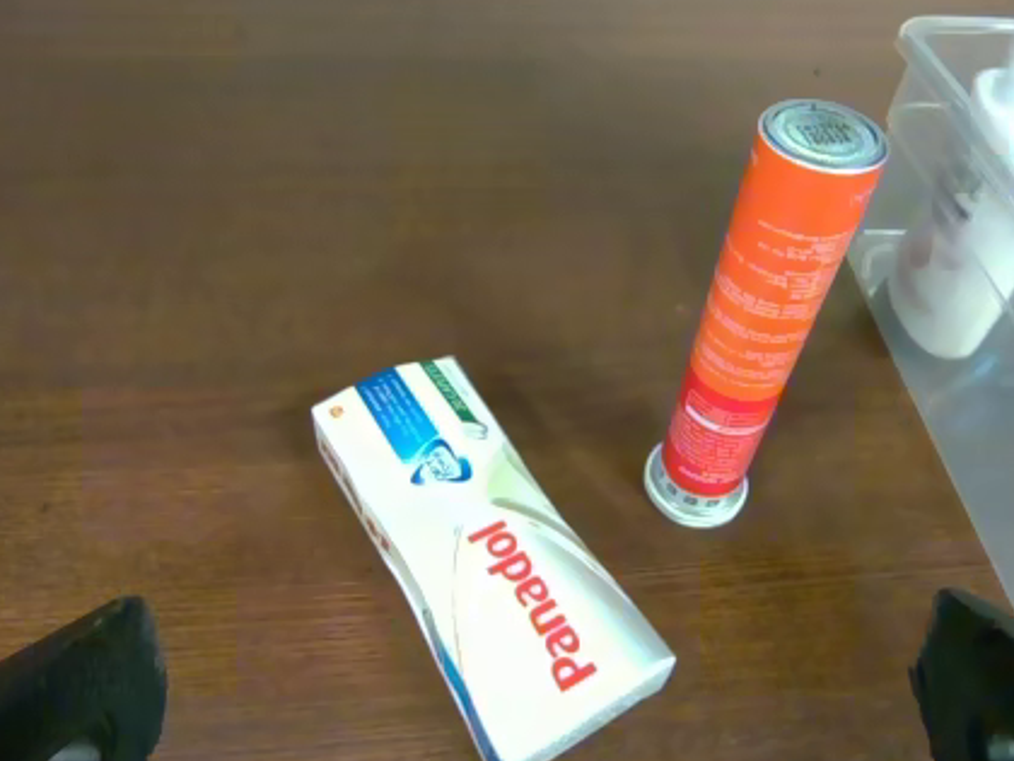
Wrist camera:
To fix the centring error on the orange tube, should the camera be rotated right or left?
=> right
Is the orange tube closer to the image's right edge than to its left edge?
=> yes
